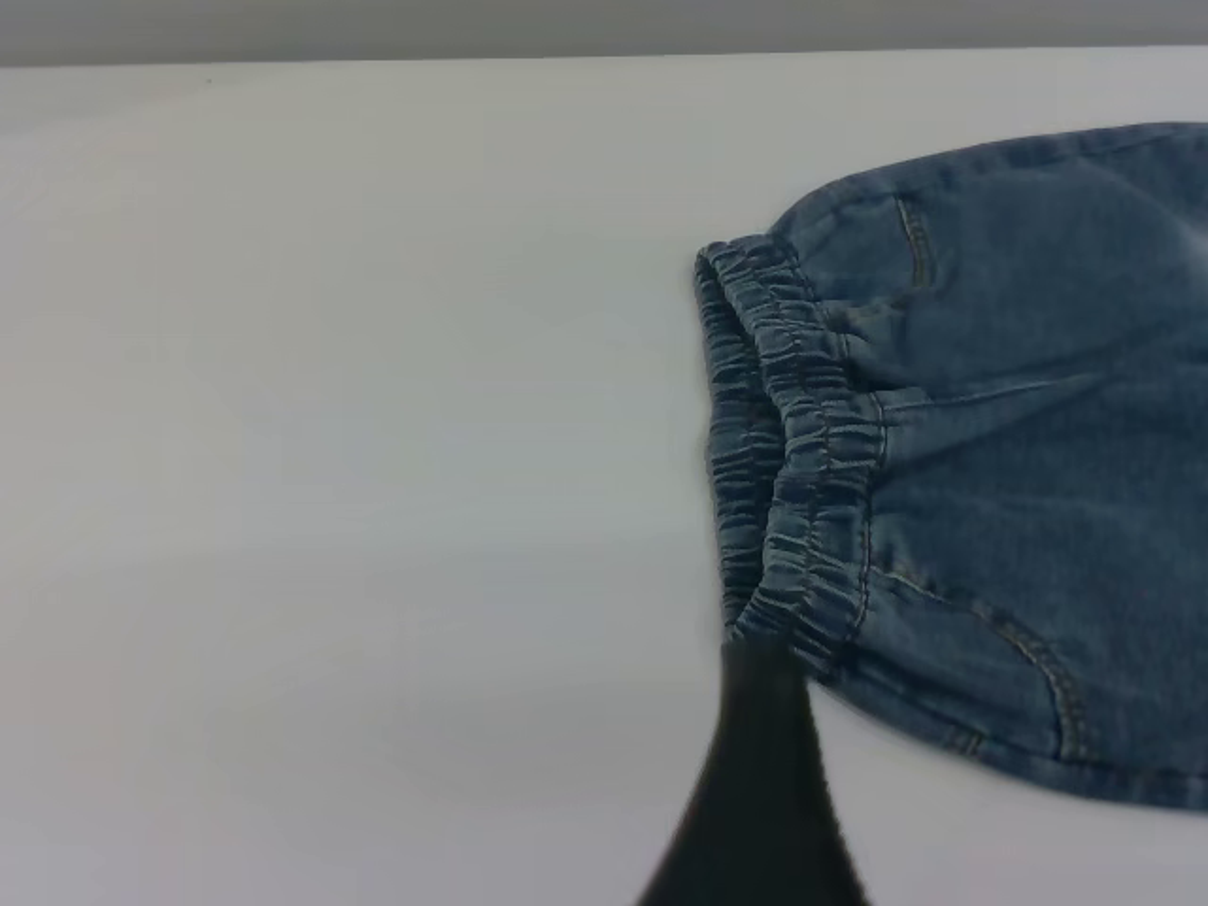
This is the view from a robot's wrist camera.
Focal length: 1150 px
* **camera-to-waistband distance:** 0.495 m.
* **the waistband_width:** 0.075 m.
